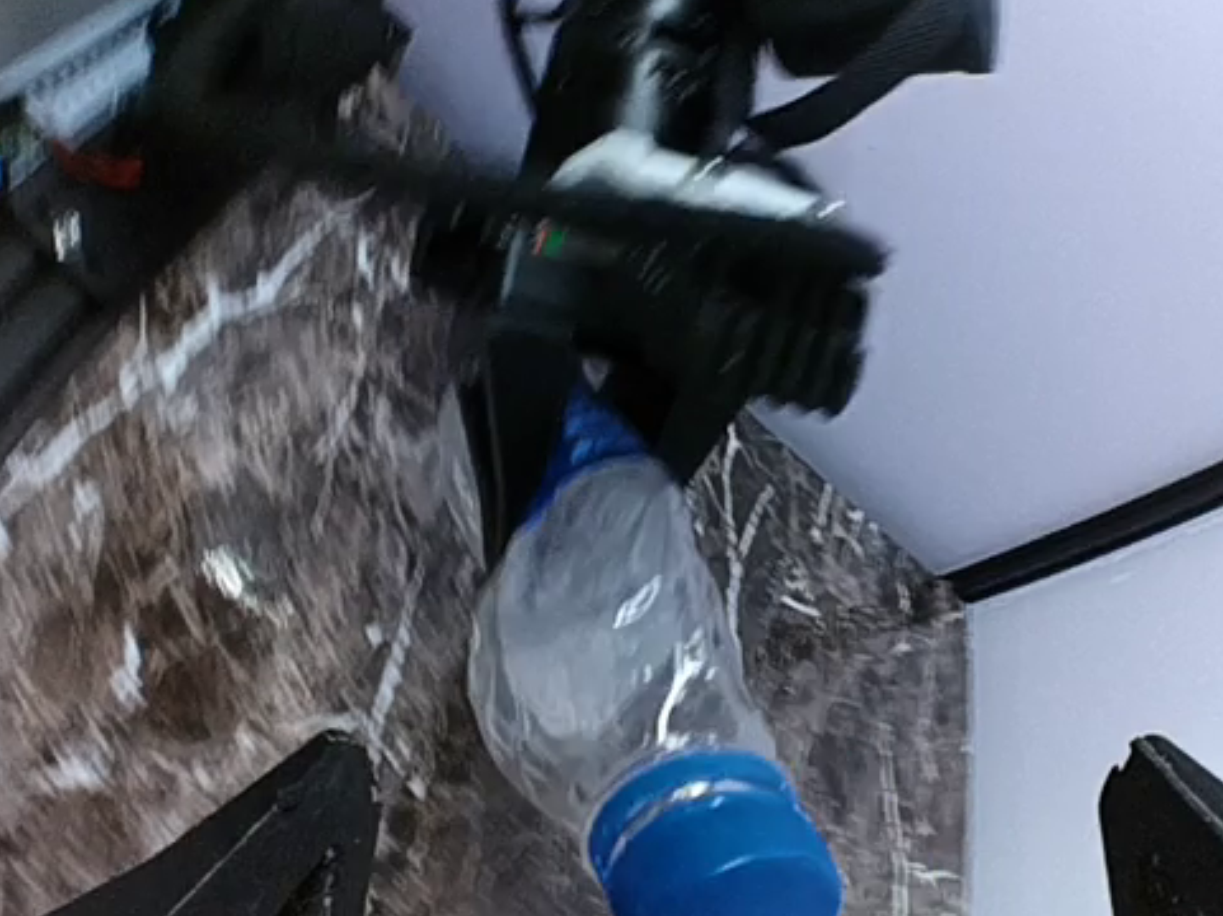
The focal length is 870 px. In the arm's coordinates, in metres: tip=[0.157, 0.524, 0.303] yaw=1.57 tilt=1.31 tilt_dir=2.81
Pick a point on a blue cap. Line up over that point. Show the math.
Blue cap: pixel (710, 861)
Spot straight below the gripper: (698, 805)
Gap right in the image ≈ 0.000 m
Gap up in the image ≈ -0.008 m
Image right, in the arm's axes = (cos(yaw), sin(yaw)) = (cos(1.57), sin(1.57)) = (0.001, 1.000)
Image up, in the arm's axes = (-sin(yaw), cos(yaw)) = (-1.000, 0.001)
Move = gap right * image right + gap up * image up = 0.000 * (0.001, 1.000) + (-0.008) * (-1.000, 0.001) = (0.008, 0.000) m
Goal = tip + move = (0.157, 0.524) + (0.008, 0.000) = (0.165, 0.524) m
Length of the move = sqrt(0.008^2 + 0.000^2) = 0.008 m
Lined up already (within 0.02 m)? 0.008 < 0.02, so yes
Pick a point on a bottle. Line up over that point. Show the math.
Bottle: pixel (621, 721)
Spot straight below the gripper: (698, 805)
Gap right in the image ≈ 0.003 m
Gap up in the image ≈ 0.015 m
Image right, in the arm's axes = (cos(yaw), sin(yaw)) = (cos(1.57), sin(1.57)) = (0.001, 1.000)
Image up, in the arm's axes = (-sin(yaw), cos(yaw)) = (-1.000, 0.001)
Move = gap right * image right + gap up * image up = 0.003 * (0.001, 1.000) + 0.015 * (-1.000, 0.001) = (-0.015, 0.003) m
Goal = tip + move = (0.157, 0.524) + (-0.015, 0.003) = (0.142, 0.527) m
Length of the move = sqrt((-0.015)^2 + 0.003^2) = 0.015 m
Lined up already (within 0.02 m)? 0.015 < 0.02, so yes
